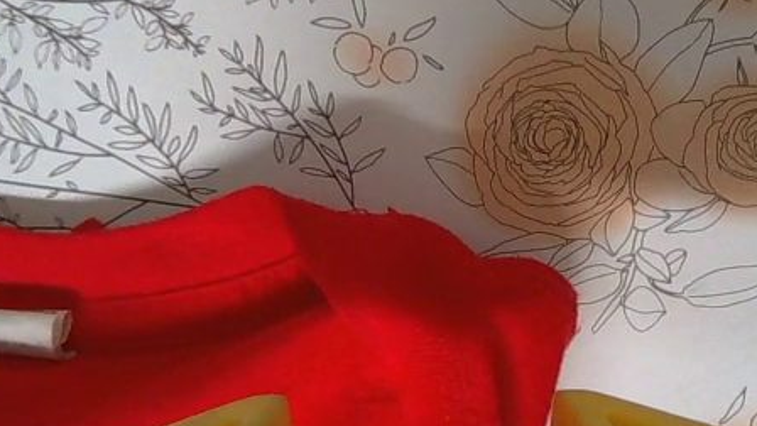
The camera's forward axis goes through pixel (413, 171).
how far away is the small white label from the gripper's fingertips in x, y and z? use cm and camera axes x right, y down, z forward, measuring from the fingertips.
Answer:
(-8.6, 0.0, 5.2)
